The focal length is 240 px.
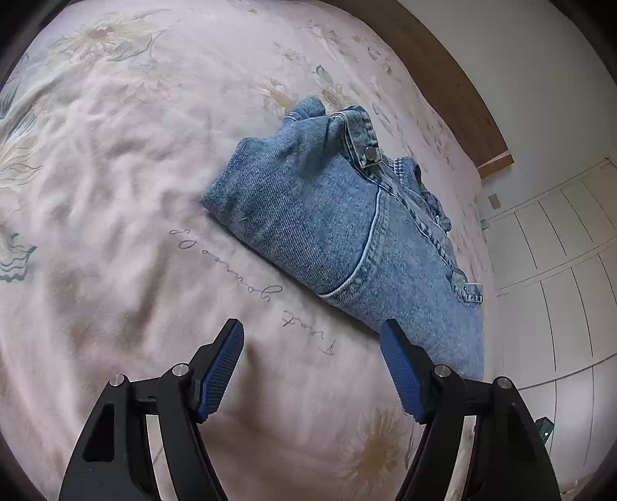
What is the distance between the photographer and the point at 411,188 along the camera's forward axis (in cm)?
34.5

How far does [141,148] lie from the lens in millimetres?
116

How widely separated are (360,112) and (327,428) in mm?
308

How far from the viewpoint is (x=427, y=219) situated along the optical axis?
312 millimetres

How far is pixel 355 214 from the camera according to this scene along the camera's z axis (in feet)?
0.626

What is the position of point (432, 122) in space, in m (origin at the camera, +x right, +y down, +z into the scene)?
(0.671, -0.752, 1.013)

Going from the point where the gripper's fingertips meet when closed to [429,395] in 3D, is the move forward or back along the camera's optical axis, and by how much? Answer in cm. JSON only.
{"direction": "back", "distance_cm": 7.1}

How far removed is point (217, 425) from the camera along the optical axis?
0.098 meters

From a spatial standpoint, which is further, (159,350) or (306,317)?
(306,317)

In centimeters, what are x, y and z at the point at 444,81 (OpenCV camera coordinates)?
(92.5, -123.1, 108.6)

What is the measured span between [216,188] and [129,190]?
57 mm

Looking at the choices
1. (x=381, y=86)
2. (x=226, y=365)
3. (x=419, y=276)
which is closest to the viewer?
(x=226, y=365)

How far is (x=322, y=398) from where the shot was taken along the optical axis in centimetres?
14.3

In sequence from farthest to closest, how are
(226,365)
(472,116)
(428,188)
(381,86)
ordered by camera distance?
(472,116) → (381,86) → (428,188) → (226,365)

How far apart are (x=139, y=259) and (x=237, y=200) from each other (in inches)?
2.63

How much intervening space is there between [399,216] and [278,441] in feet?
0.814

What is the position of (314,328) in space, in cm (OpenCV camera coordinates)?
(0.3, 4.9, 16.4)

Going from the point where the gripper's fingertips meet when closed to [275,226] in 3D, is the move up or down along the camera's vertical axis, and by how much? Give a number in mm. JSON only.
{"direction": "up", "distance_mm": 55}

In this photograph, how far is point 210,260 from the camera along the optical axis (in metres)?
0.133

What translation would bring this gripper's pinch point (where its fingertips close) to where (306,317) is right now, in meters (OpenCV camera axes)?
(-0.002, 0.006, 0.032)

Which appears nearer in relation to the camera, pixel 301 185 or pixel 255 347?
pixel 255 347

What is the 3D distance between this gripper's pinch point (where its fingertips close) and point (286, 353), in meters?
0.032

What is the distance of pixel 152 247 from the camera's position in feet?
0.359

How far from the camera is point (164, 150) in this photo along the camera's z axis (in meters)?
0.128

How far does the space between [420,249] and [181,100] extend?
29.2 cm

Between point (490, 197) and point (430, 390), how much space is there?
2370mm

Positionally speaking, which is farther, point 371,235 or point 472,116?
point 472,116
